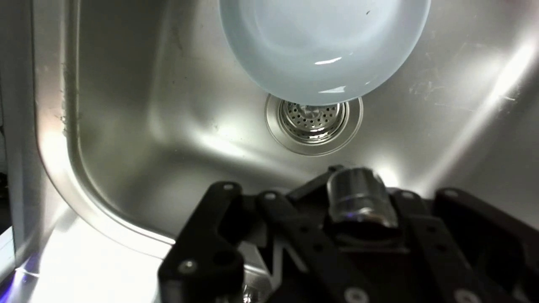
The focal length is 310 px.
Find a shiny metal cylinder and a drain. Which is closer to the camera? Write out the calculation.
Shiny metal cylinder: pixel (360, 202), depth ~ 10.7 cm
Drain: pixel (313, 129), depth ~ 40.8 cm
Compare the depths: 10.7 < 40.8
Answer: shiny metal cylinder
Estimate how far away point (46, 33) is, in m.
0.21
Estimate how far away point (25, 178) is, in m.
0.29
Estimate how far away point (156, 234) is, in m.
0.30
